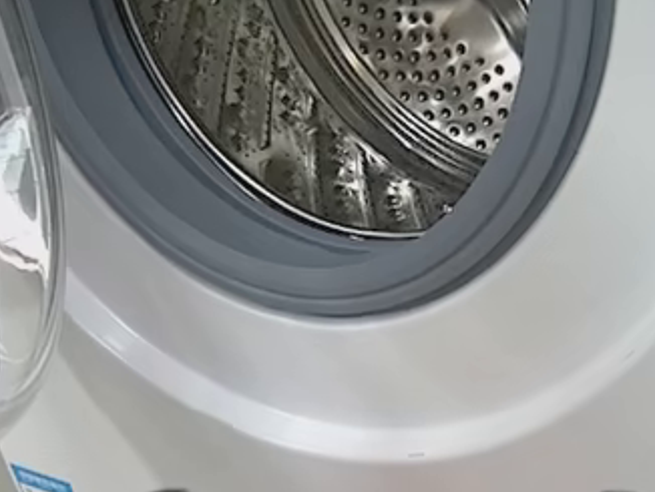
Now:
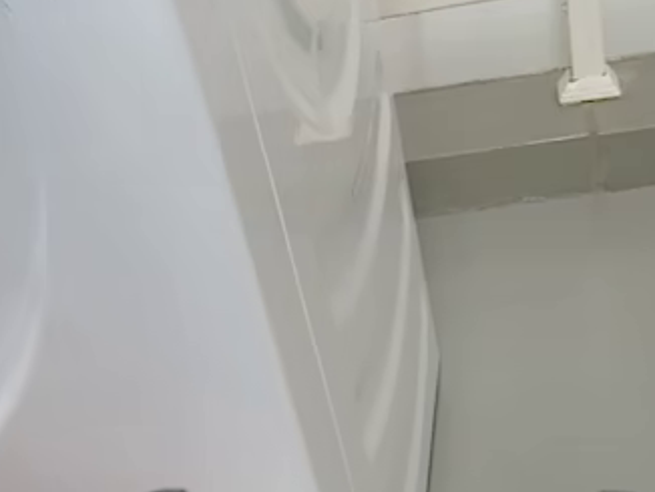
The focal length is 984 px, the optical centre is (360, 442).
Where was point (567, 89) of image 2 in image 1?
out of view
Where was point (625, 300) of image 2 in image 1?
out of view
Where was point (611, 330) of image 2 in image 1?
out of view
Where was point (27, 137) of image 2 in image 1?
out of view
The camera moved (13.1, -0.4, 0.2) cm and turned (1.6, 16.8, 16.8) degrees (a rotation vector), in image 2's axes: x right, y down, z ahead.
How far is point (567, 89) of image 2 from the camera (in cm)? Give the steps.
Same point in image 1: out of view, so can't triangulate
Estimated depth ~ 131.1 cm
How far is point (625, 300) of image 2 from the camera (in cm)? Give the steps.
Same point in image 1: out of view, so can't triangulate
Estimated depth ~ 105.9 cm
